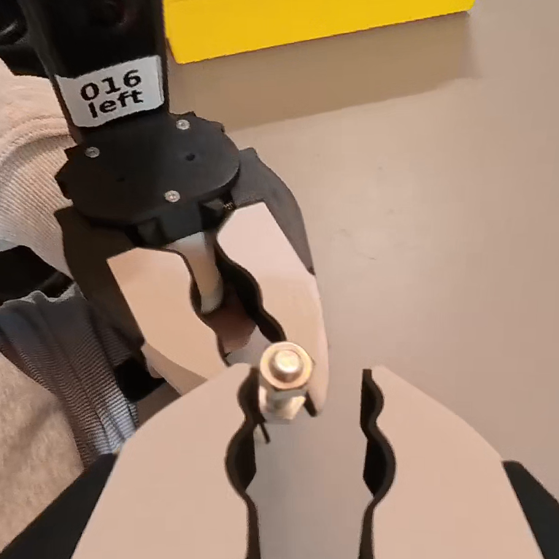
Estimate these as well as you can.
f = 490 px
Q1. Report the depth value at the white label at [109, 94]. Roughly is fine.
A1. 9 in.

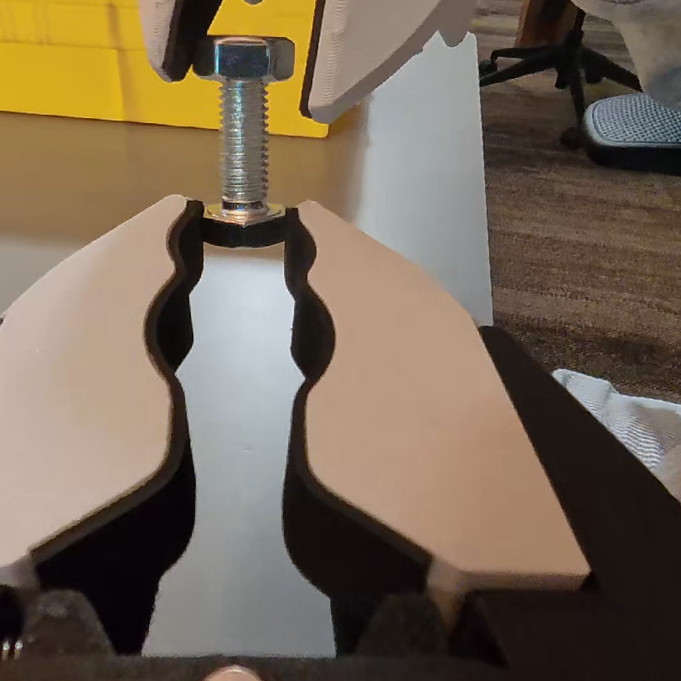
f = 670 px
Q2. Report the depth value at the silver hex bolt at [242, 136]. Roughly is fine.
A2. 5 in.

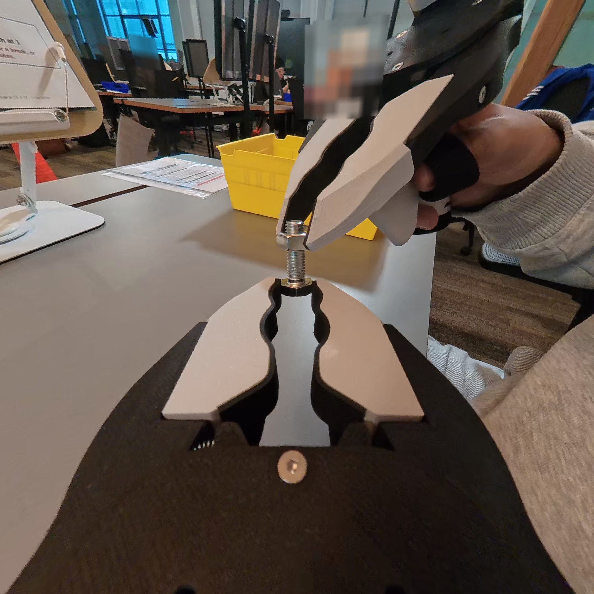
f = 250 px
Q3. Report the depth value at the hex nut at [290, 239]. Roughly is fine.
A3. 5 in.

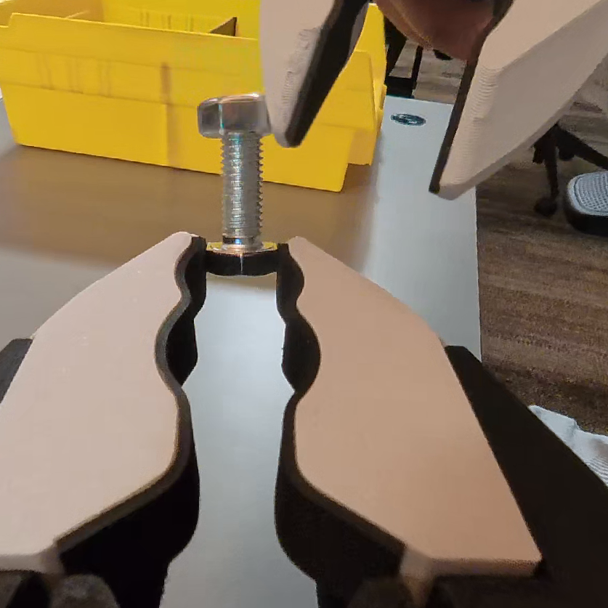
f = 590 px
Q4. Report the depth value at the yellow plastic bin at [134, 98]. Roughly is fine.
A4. 16 in.

